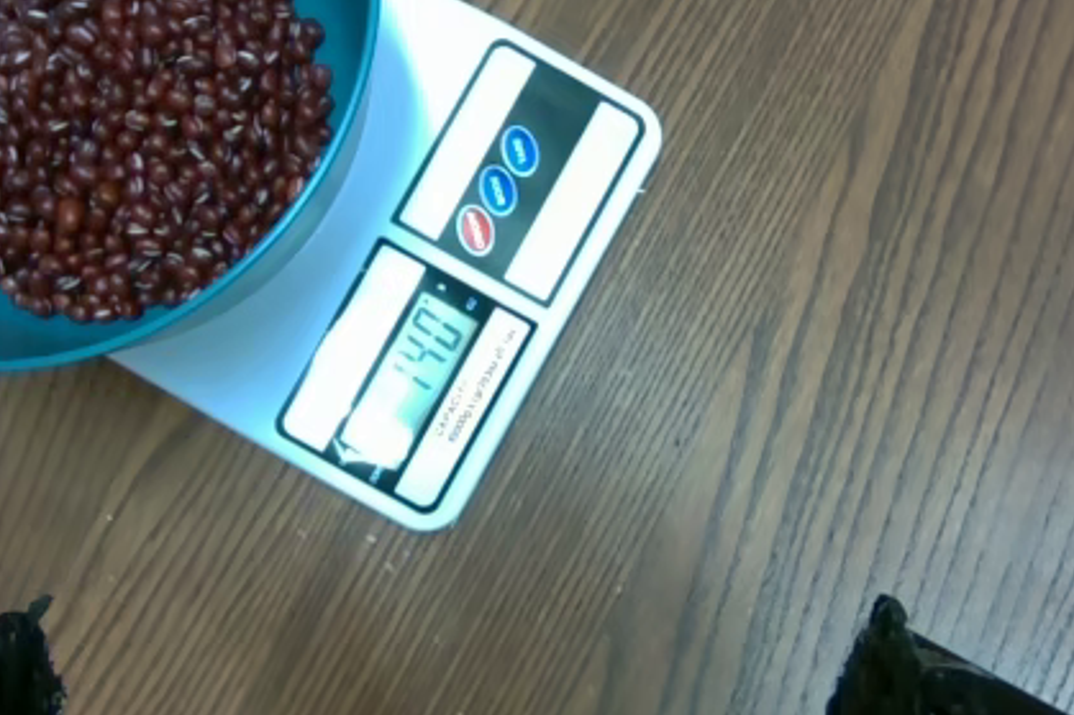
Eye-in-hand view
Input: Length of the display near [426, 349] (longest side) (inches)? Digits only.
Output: 2.1
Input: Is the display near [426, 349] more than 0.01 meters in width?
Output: Yes
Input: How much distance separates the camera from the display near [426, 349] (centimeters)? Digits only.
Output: 25.4
